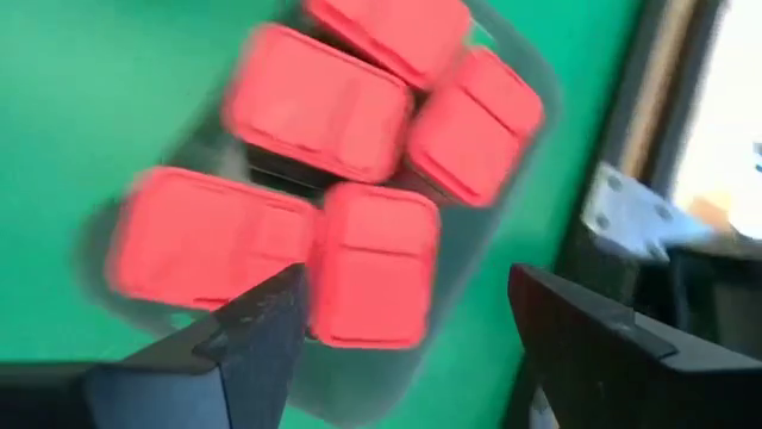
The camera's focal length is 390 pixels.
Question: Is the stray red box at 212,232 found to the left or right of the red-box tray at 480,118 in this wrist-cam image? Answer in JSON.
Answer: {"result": "left"}

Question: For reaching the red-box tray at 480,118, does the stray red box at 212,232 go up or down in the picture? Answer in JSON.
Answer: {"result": "up"}

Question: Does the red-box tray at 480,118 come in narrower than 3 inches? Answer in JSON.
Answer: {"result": true}

